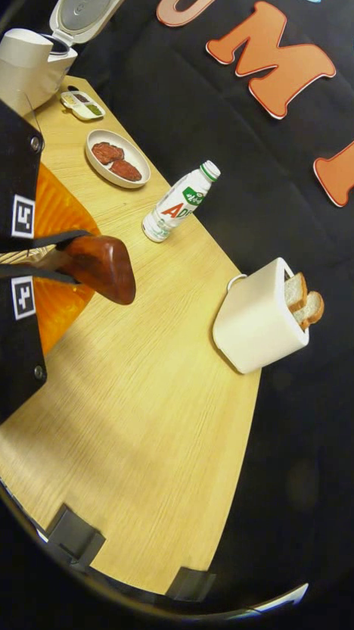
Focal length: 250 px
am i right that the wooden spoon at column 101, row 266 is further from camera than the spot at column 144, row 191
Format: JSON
{"answer": false}

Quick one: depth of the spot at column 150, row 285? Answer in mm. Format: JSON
{"answer_mm": 404}

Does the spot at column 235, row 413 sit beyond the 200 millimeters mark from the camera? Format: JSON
{"answer": true}

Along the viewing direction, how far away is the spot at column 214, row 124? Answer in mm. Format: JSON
{"answer_mm": 538}

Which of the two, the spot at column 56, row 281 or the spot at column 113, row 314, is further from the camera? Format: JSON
{"answer": "spot at column 113, row 314"}

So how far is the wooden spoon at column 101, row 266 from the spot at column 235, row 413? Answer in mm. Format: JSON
{"answer_mm": 389}

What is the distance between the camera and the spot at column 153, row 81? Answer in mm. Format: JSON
{"answer_mm": 519}

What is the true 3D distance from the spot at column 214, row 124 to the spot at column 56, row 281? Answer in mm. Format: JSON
{"answer_mm": 718}

